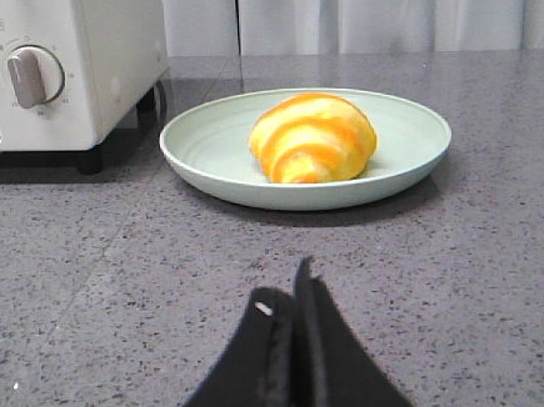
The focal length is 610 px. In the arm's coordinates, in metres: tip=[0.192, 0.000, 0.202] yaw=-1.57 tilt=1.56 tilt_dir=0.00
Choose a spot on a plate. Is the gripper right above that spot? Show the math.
Plate: at (204, 145)
Where the gripper would land: below the picture
Error right in the picture ≈ -0.066 m
Error up in the picture ≈ 0.329 m
Picture right, in the arm's axes = (cos(yaw), sin(yaw)) = (cos(-1.57), sin(-1.57)) = (0.001, -1.000)
Picture up, in the arm's axes = (-sin(yaw), cos(yaw)) = (1.000, 0.001)
Move = error right × picture right + error up × picture up = -0.066 × (0.001, -1.000) + 0.329 × (1.000, 0.001) = (0.329, 0.066) m
Goal = tip + move = (0.192, 0.000) + (0.329, 0.066) = (0.521, 0.066) m
Length of the move = √(0.329² + 0.066²) = 0.336 m
Lined up (within 0.02 m)? 0.336 ≥ 0.02, so no
